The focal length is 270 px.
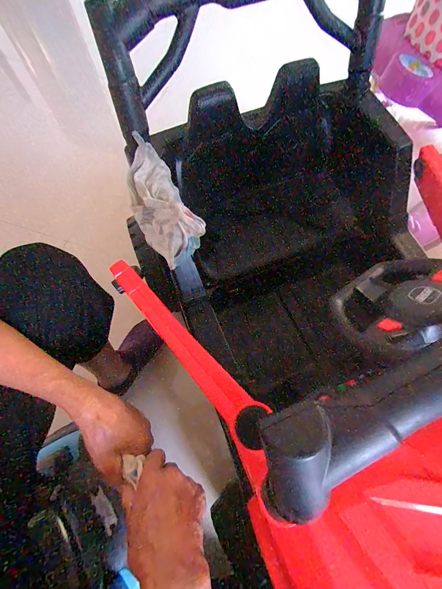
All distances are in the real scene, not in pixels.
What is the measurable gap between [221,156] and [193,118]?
0.082m

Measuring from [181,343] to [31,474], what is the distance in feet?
0.866

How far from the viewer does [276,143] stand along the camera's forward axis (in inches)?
20.41

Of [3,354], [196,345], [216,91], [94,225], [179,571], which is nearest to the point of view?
[179,571]

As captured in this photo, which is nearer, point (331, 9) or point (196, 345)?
point (196, 345)

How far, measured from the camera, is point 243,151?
513 millimetres

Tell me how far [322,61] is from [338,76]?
0.169 ft

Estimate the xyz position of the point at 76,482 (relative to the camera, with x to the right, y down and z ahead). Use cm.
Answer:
(-21.9, 28.5, 40.8)

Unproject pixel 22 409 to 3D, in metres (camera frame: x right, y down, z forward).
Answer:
(-0.268, 0.155, 0.363)

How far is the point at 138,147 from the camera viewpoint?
406 millimetres

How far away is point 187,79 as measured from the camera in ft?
1.365

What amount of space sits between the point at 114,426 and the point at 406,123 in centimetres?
140.0

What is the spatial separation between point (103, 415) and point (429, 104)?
2.674 ft

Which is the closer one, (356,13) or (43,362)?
(43,362)

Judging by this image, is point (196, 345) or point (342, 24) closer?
point (196, 345)

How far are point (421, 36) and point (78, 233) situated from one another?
0.861 m

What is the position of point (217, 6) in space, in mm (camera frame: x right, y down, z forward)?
(-4, -378, 352)

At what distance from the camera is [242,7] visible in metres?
0.371

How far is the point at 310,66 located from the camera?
1.478 feet

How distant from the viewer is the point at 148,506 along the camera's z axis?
0.854 feet

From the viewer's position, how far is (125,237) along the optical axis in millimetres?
652

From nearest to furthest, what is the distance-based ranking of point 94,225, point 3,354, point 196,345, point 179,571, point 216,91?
point 179,571 → point 3,354 → point 196,345 → point 216,91 → point 94,225

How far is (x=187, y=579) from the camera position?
223mm
